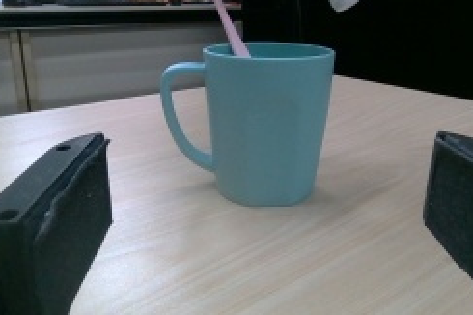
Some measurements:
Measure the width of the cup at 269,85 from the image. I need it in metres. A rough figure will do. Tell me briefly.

To fit around the cup at 269,85, the fingers should spread 0.11 m.

